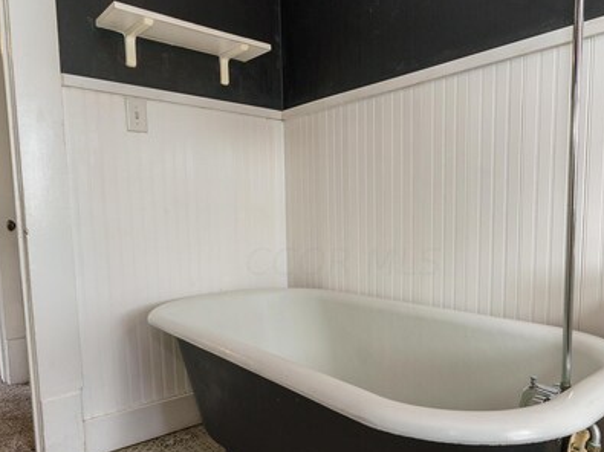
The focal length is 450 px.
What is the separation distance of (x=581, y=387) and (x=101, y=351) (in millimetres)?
1635

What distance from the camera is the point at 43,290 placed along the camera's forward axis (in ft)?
5.39

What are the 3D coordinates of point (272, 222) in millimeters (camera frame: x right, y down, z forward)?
(-131, -13, 2205)

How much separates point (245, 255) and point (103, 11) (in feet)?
3.53

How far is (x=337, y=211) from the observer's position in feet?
6.41

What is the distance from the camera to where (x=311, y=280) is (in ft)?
6.90

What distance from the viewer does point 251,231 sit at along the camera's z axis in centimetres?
213

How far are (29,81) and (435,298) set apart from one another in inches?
61.0

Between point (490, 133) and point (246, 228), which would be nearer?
point (490, 133)

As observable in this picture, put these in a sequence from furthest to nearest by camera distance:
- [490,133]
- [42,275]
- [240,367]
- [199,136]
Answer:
[199,136] > [42,275] > [490,133] > [240,367]

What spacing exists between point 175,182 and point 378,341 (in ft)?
3.43

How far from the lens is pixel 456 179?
1.48 m

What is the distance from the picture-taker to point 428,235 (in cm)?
157

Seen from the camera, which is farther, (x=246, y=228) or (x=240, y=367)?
(x=246, y=228)

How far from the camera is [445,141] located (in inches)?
59.3

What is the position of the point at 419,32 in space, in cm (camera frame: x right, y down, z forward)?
(42, -67, 161)

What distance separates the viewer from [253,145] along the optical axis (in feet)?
7.03

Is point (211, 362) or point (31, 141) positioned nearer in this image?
point (211, 362)

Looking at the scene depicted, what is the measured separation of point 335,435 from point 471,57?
3.94 feet

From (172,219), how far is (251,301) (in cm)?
47

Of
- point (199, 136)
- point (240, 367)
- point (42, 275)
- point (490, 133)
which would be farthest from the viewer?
point (199, 136)

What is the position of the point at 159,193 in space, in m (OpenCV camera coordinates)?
(-0.56, -0.13, 1.89)

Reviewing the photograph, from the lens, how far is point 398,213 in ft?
5.52
